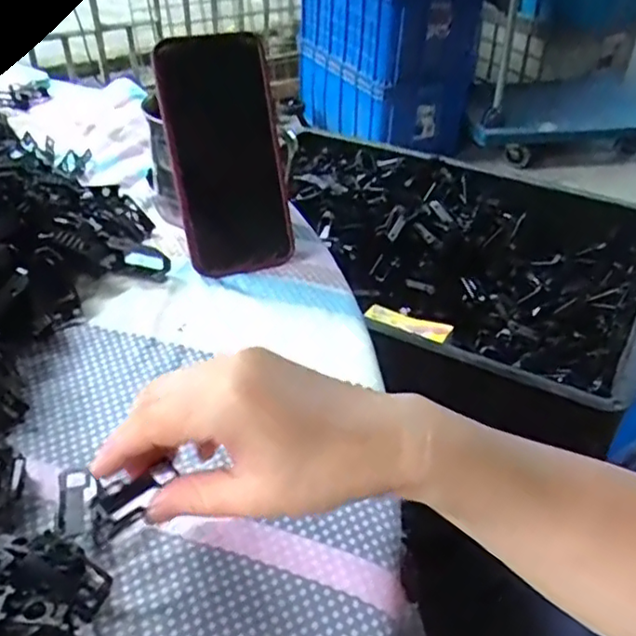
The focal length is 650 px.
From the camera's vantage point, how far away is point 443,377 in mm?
678

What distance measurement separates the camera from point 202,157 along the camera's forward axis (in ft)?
1.498

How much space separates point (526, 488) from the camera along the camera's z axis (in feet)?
0.948

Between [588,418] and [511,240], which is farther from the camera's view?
[511,240]

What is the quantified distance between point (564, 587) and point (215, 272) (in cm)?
29.3

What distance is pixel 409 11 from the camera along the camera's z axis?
212.4 centimetres

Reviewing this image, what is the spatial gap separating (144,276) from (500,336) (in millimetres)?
534

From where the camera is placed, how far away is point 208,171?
1.505 feet

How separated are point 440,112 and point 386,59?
0.993 ft

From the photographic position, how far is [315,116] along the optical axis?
108.71 inches

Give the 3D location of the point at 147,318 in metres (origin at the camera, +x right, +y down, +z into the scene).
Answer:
(-0.114, 0.000, 0.432)

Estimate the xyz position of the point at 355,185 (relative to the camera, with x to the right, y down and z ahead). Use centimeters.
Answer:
(5.6, -19.6, 95.3)

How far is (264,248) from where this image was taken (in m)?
0.472

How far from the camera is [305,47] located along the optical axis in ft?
8.610

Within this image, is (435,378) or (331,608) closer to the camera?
(331,608)

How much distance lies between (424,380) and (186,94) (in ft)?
1.291

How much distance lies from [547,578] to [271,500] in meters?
0.147

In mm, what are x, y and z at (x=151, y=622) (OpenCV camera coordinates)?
(-71, 130, 276)

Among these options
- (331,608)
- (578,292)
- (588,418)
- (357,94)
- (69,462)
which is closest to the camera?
(331,608)

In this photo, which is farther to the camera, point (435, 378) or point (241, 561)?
point (435, 378)

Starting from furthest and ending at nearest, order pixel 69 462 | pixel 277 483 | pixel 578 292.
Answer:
pixel 578 292
pixel 69 462
pixel 277 483

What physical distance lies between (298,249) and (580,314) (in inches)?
19.81

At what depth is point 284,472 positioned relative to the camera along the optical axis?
25.4 centimetres
